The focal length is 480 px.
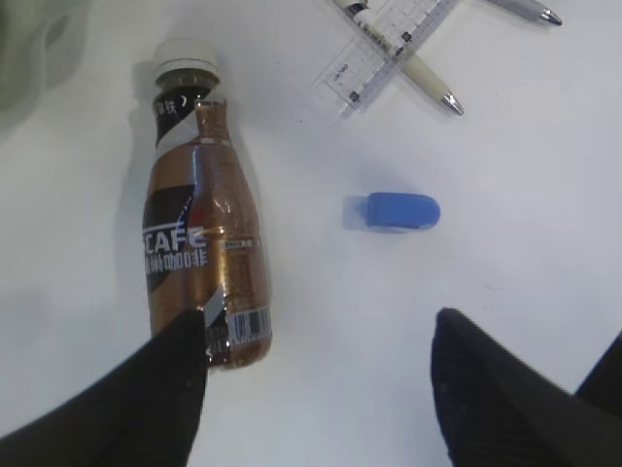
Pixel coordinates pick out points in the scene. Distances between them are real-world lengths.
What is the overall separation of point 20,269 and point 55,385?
6.6cm

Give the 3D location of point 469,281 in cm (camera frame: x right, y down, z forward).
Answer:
(9.8, 3.9, 29.7)

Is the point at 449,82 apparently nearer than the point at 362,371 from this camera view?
No

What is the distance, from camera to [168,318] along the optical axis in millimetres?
221

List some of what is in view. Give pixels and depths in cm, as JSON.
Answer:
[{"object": "ruler", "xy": [385, 50], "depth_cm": 29.2}]

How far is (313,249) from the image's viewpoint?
0.937ft

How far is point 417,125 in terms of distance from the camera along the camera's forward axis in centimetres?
30.0

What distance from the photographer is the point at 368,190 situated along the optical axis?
0.293m

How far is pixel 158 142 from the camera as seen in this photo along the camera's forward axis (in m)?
0.244

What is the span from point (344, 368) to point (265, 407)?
0.050m

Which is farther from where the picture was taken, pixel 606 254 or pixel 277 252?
pixel 606 254

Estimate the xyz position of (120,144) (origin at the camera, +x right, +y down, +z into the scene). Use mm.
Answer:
(-110, -42, 276)

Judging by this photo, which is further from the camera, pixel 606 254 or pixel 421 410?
pixel 606 254

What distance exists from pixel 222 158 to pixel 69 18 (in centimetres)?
13.2

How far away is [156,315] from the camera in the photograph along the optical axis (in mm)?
225

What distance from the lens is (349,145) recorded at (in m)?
0.294

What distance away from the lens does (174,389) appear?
0.309 ft

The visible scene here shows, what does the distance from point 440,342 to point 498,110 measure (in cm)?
23.6
